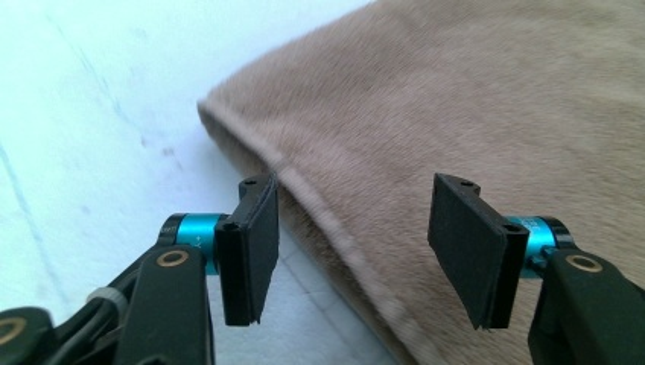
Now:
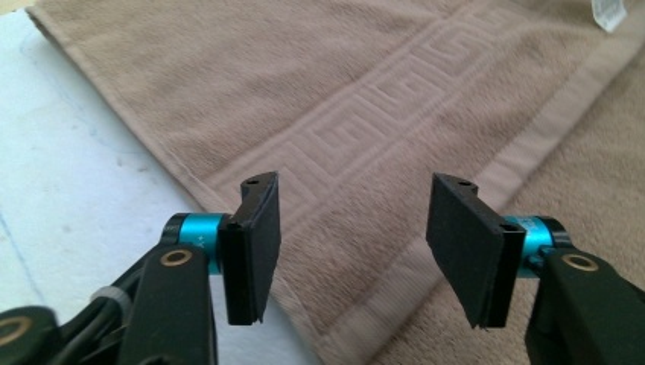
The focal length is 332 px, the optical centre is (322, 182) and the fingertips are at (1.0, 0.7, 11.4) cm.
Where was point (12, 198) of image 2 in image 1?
[31, 172]
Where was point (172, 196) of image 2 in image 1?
[197, 181]
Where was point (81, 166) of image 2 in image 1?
[103, 143]
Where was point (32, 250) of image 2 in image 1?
[49, 230]
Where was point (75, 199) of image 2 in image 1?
[95, 179]
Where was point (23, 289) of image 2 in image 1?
[38, 271]
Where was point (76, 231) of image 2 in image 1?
[96, 214]
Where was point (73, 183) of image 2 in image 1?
[94, 160]
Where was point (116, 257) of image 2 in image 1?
[135, 244]
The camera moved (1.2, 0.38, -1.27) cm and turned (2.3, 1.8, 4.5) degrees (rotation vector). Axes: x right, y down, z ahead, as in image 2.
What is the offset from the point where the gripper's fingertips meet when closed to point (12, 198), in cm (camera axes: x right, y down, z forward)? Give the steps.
Same point in image 1: (31, 172)
Lens distortion: small
Corrected for the turn = (31, 172) rotated by (-2.3, -1.8, -4.5) degrees = (12, 209)
Parallax in y = 209 - 198 = 11 px
Pixels from centre = 209 - 182 = 27 px
Depth = (focal length * move down - pixels from centre * move ahead) / parallax = (332 * 0.38 - 27 * (-1.27)) / 11 = (126.16 - (-34.29)) / 11 = 160.45 / 11 = 14.6 cm
Right of the camera: about -13.8 cm
Down from the camera: about 0.7 cm
From the fingertips = (right, down, depth) - fingertips = (-13.8, 0.7, 14.6) - (1.0, 0.7, 11.4) = (-14.8, 0.0, 3.2) cm
Would the fingertips close on that exact spot? no
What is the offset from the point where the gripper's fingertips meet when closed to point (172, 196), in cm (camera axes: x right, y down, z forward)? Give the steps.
Same point in image 1: (197, 181)
Lens distortion: small
Corrected for the turn = (197, 181) rotated by (-2.3, -1.8, -4.5) degrees = (186, 205)
Parallax in x = 186 - 172 = 14 px
Pixels from centre = 186 - 322 = -136 px
Depth = (focal length * move right - pixels from centre * move ahead) / parallax = (332 * 1.2 - (-136) * (-1.27)) / 14 = (398.4 - 172.72) / 14 = 225.68 / 14 = 16.1 cm
Right of the camera = (x - centre x) * depth / focal length = (172 - 322) * 16.1 / 332 = -7.3 cm
Down from the camera = (y - centre y) * depth / focal length = (196 - 182) * 16.1 / 332 = 0.7 cm
From the fingertips = (right, down, depth) - fingertips = (-7.3, 0.7, 16.1) - (1.0, 0.7, 11.4) = (-8.3, 0.0, 4.7) cm
Would the fingertips close on that exact spot? no
